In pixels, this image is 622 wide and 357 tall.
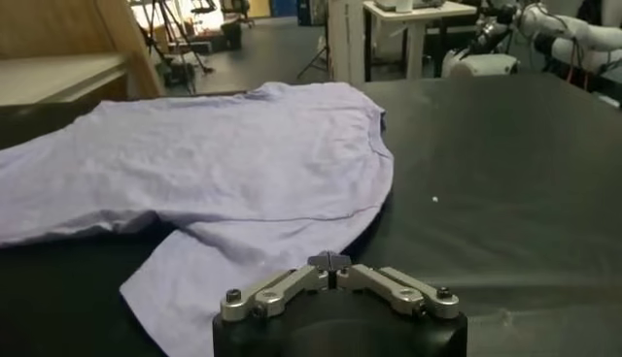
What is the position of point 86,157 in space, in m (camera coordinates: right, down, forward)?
(-0.337, -0.037, 0.472)

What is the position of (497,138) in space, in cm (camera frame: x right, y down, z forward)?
(24.1, -5.8, 42.2)

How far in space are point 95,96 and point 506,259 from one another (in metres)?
1.26

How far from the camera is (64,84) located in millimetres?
908

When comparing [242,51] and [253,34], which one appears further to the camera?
[253,34]

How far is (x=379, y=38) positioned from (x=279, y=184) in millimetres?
3539

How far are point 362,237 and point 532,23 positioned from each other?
150.3 cm

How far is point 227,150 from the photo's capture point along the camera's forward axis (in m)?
0.44

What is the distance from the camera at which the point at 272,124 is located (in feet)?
1.66

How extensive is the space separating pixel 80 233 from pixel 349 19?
3.785 feet

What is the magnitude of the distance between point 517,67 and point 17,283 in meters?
3.10

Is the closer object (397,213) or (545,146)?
(397,213)

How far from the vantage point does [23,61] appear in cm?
120.1

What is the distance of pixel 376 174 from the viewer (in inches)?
14.41

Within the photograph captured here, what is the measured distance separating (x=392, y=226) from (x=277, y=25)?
6773 mm

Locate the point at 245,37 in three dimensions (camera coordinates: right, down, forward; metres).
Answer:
(-1.205, -2.550, 5.628)

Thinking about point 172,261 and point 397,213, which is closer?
point 172,261

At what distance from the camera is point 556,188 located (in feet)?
1.07

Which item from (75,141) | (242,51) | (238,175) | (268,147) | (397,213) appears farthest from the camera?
(242,51)

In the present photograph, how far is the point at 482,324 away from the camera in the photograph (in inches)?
8.49

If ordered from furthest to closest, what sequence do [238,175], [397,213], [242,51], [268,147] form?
[242,51] > [268,147] > [238,175] > [397,213]

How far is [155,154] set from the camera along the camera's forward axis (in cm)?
45.8

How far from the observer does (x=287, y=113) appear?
53.4 centimetres
